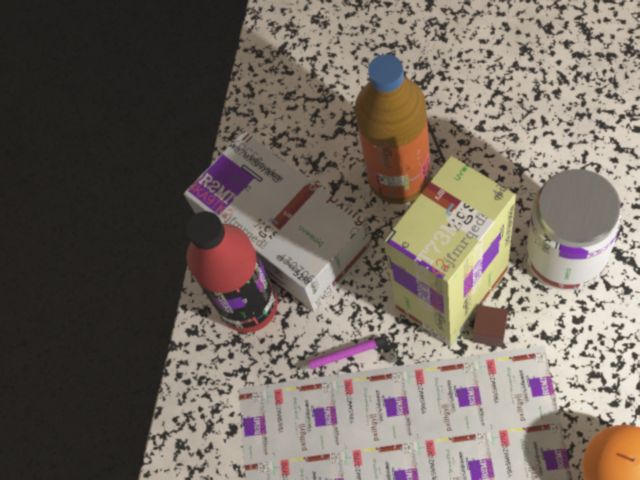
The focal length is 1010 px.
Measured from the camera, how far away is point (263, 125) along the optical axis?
109.8cm

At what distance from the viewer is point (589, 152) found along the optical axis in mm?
1034

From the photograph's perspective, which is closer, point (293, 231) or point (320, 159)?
point (293, 231)

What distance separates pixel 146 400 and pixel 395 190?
112.5 centimetres

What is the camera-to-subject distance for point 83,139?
7.382ft

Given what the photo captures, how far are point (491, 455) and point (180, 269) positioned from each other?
1.256 metres

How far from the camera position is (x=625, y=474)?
84.0 centimetres

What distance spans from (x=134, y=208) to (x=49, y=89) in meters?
0.388

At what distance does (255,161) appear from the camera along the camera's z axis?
100.6 centimetres

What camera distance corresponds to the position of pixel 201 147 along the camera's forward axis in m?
2.202

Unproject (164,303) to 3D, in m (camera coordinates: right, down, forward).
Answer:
(-0.318, 0.130, 2.067)

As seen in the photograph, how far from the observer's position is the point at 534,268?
971 millimetres

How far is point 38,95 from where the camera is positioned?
91.08 inches

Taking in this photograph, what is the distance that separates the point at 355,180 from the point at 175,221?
1.135 meters

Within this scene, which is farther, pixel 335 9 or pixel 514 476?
pixel 335 9

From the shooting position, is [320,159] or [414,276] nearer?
[414,276]

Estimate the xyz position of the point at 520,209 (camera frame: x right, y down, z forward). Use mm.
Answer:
(203, -31, 1019)
